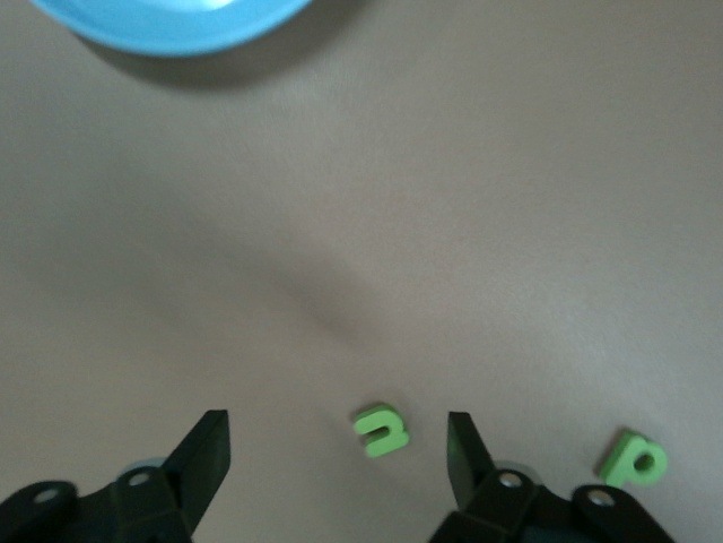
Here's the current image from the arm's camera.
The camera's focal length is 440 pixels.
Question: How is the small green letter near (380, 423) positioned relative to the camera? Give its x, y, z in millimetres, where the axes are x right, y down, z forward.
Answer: (8, 77, 230)

